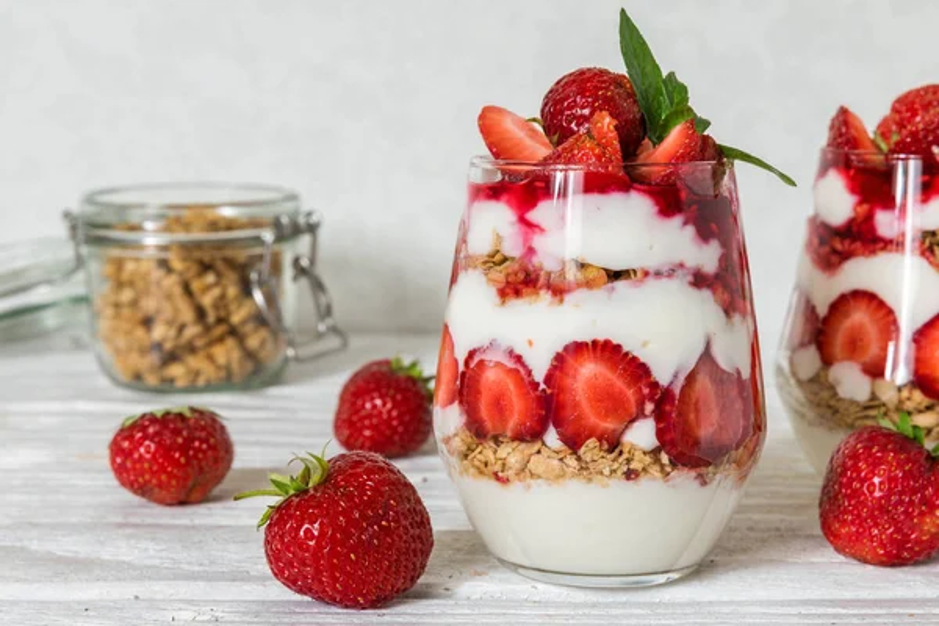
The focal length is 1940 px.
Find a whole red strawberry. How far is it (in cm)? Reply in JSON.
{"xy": [346, 531], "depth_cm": 45.2}
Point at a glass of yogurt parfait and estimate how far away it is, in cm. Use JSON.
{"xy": [603, 335], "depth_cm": 45.3}
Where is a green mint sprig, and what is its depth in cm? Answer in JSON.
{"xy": [669, 96], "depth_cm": 47.0}
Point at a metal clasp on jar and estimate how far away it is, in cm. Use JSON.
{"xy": [313, 280], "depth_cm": 75.5}
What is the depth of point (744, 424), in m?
0.475
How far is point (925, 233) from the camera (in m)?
0.516
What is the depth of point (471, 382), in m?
0.470
